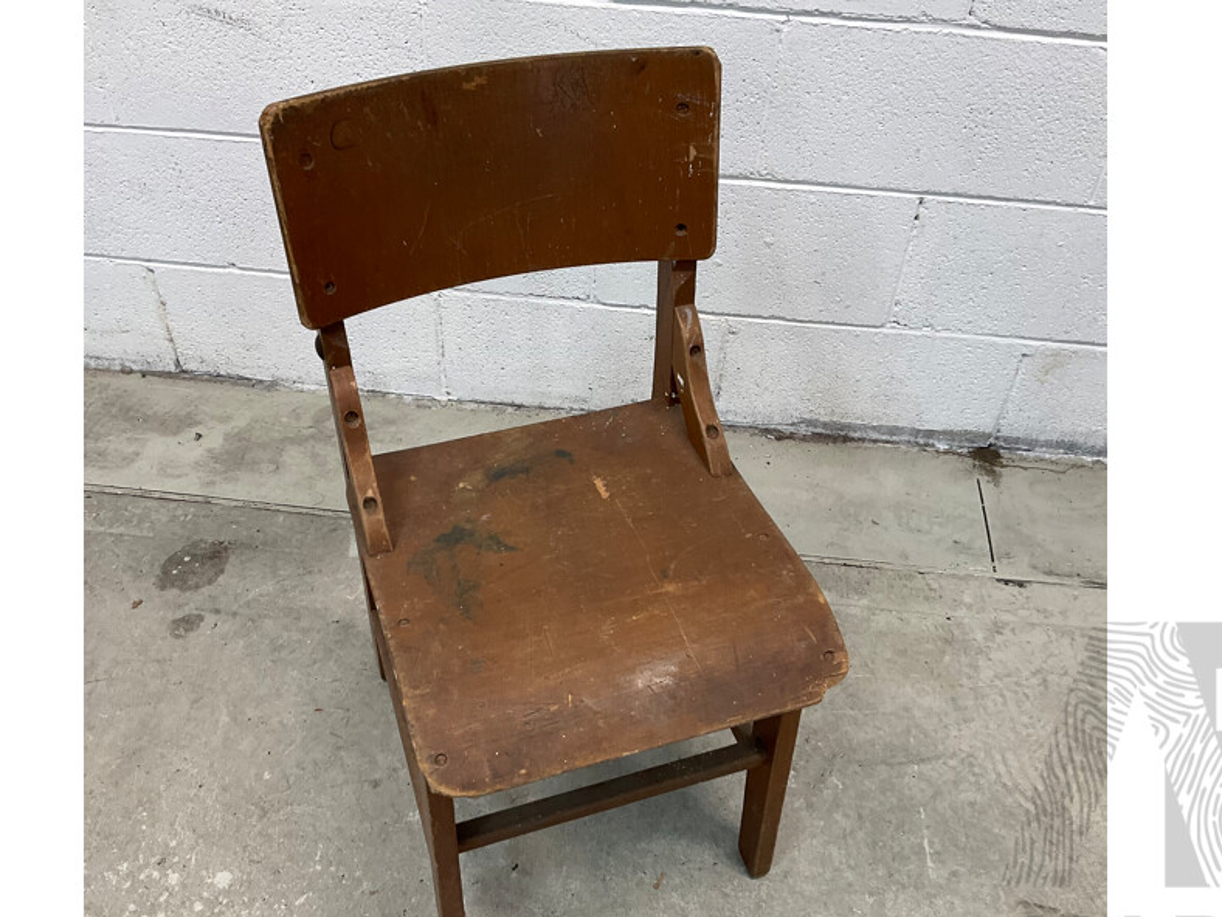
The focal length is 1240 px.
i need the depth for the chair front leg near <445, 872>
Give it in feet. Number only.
3.9
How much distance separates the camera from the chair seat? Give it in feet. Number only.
3.7
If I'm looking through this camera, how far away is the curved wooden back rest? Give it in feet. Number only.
3.8
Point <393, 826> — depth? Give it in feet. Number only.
4.7
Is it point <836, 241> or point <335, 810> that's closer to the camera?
point <335, 810>
